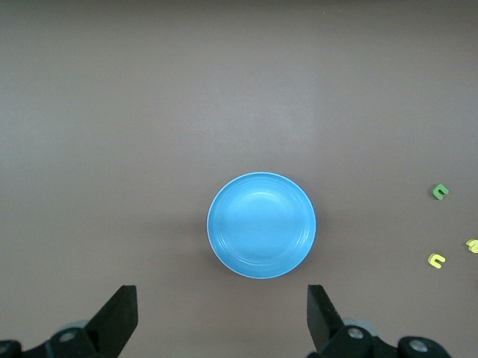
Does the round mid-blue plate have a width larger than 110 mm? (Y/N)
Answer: Y
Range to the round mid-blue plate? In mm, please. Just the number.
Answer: 539
